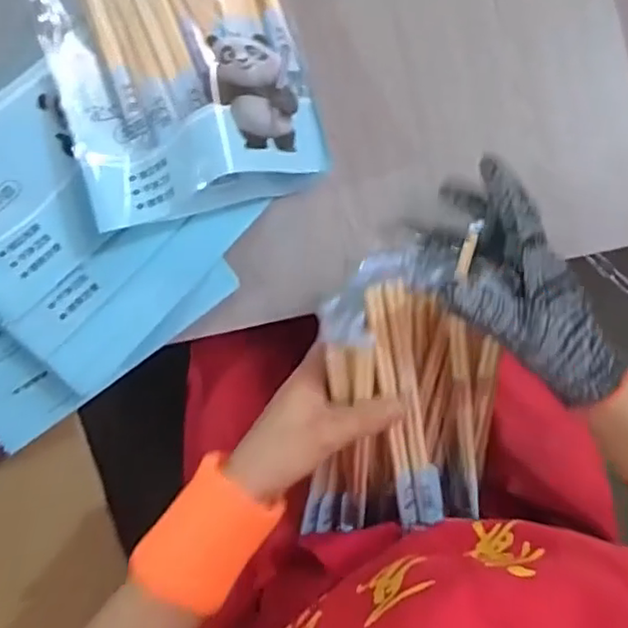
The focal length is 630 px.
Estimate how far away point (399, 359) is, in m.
0.410
